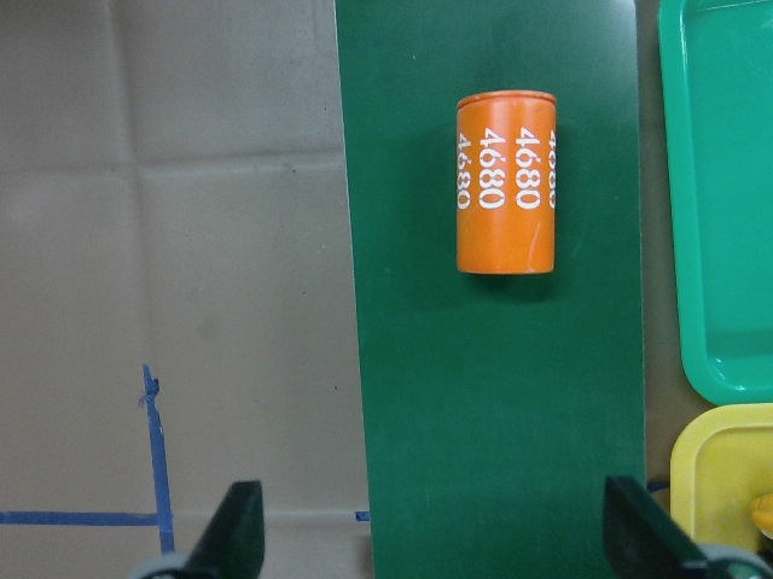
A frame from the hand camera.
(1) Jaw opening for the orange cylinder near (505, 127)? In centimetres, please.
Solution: It measures about 4.6 centimetres.
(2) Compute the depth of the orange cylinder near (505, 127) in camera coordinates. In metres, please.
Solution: About 0.249 metres.
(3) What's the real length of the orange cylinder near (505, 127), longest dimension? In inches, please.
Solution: It's 3.2 inches long.
